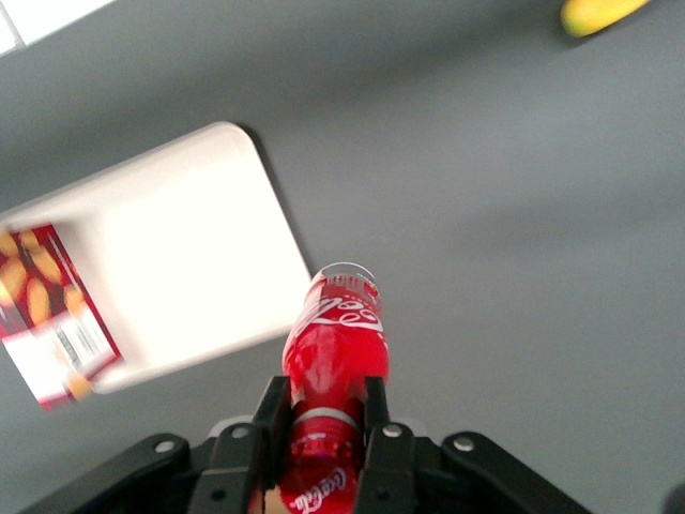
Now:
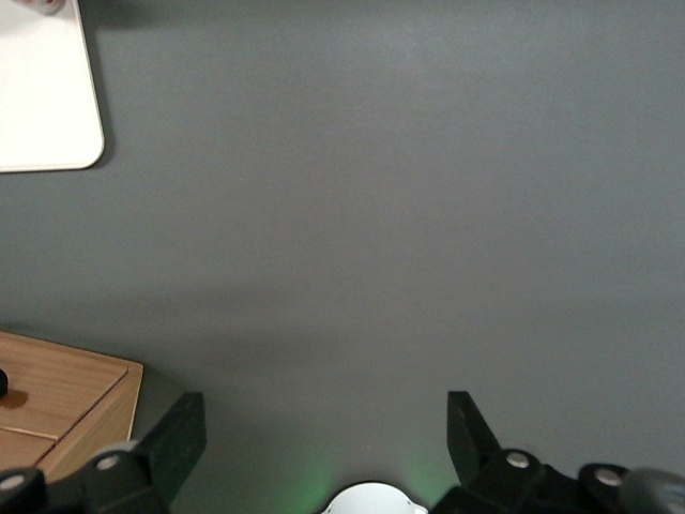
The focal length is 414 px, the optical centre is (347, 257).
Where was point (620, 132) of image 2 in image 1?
out of view
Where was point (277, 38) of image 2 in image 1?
[456, 153]
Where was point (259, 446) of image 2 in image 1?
out of view
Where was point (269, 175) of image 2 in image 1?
[475, 282]
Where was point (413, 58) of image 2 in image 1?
[603, 125]
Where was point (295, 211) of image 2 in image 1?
[509, 308]
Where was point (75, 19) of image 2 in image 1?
[271, 201]
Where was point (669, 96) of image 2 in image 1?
out of view
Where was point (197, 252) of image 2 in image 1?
[421, 369]
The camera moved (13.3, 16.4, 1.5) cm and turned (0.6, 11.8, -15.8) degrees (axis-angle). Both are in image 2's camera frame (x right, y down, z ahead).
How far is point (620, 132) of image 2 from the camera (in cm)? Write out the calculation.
In image 1: out of view, so can't triangulate
Estimated depth: about 51.9 cm
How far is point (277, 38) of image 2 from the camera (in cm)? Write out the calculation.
In image 1: (456, 153)
Lens distortion: small
Without the rotation = (456, 153) rotated by (-0.6, -11.8, 15.8) degrees = (392, 182)
Disparity in y = 182 - 38 = 144 px
Pixels from centre = 182 - 257 = -75 px
Depth = (focal length * move down - pixels from centre * move ahead) / disparity = (414 * 16.4 - (-75) * 1.5) / 144 = (6789.6 - (-112.5)) / 144 = 6902.1 / 144 = 47.9 cm
